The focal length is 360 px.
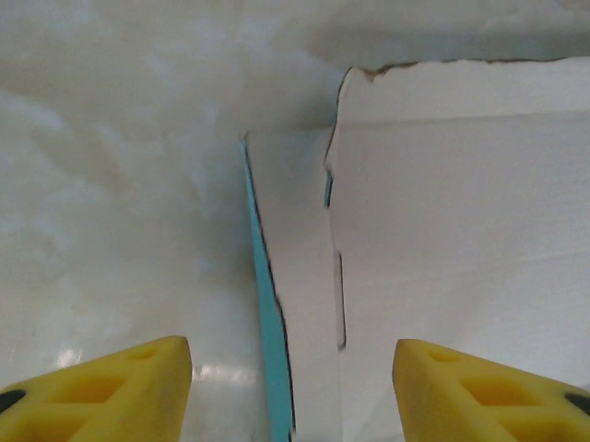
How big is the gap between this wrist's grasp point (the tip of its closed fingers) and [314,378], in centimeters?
5.6

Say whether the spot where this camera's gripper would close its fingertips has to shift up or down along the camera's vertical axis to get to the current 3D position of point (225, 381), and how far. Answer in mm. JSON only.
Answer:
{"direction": "down", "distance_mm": 24}

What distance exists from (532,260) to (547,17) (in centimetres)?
9.8

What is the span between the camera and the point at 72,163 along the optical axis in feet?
0.367

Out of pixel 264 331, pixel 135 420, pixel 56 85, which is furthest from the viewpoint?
pixel 264 331

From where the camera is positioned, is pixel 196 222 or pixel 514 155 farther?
pixel 514 155

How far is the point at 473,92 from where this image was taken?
0.138 meters

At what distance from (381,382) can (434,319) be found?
3.4 centimetres

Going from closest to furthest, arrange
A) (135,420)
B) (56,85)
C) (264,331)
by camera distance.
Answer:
(135,420) → (56,85) → (264,331)

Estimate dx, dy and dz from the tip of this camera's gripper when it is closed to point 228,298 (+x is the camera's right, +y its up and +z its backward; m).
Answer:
(-0.022, 0.008, -0.036)

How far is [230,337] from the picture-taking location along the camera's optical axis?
0.132 meters

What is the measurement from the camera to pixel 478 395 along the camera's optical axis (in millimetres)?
72

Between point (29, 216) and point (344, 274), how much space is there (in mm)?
107

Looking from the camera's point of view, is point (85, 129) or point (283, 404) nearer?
point (85, 129)

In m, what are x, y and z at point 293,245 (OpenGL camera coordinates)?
(0.002, -0.008, -0.132)

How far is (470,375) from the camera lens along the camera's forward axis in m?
0.071

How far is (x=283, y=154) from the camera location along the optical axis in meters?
0.126

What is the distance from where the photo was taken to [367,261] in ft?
0.458

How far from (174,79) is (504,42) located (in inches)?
4.89

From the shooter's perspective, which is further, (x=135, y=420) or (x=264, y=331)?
(x=264, y=331)

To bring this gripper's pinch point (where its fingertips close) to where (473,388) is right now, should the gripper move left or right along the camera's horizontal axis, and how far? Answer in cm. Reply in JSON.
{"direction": "right", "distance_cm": 3.6}

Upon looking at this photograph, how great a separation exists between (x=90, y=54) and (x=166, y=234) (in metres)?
0.059

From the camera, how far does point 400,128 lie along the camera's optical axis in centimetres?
13.4

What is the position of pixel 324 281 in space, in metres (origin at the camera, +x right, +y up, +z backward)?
(0.014, -0.022, -0.137)

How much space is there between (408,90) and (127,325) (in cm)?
13.0

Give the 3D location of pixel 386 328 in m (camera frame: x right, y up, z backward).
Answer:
(0.039, -0.042, -0.146)

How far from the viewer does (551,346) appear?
0.167 meters
